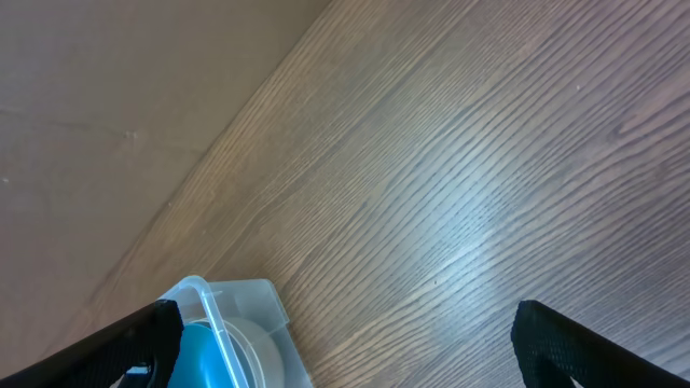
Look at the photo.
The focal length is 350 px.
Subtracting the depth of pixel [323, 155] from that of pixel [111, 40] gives -11.2 centimetres.
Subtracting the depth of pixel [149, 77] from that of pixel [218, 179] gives 14.6 centimetres.
